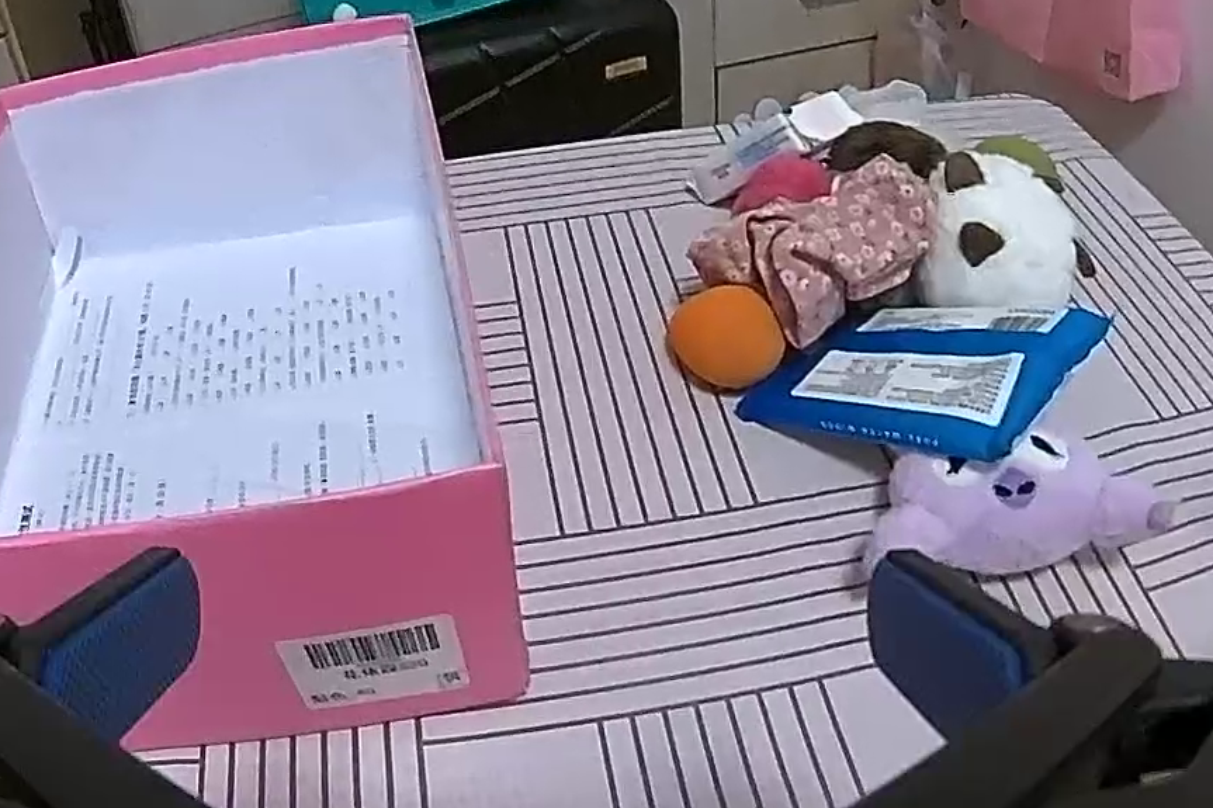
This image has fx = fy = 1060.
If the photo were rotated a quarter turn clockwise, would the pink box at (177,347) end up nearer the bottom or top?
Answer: top
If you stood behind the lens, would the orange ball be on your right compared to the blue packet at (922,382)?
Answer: no
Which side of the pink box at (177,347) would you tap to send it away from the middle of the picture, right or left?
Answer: right
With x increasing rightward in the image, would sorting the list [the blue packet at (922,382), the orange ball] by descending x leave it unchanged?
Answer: yes
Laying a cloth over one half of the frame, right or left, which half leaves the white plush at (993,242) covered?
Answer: right
